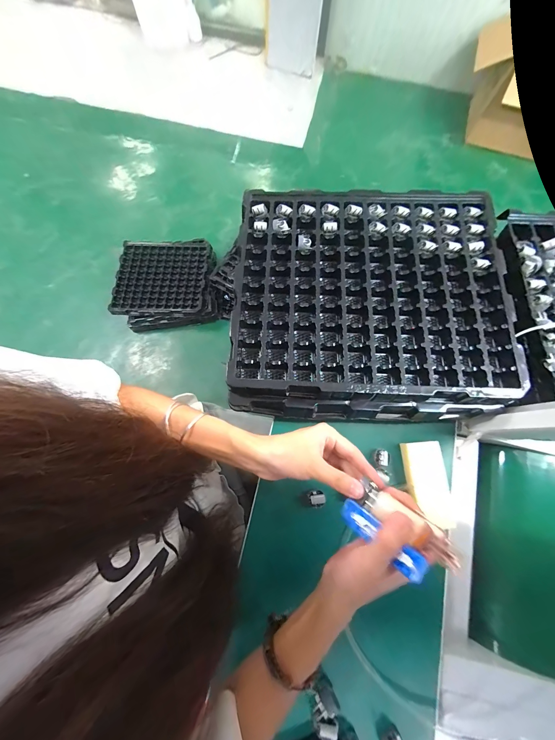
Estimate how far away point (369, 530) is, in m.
0.240
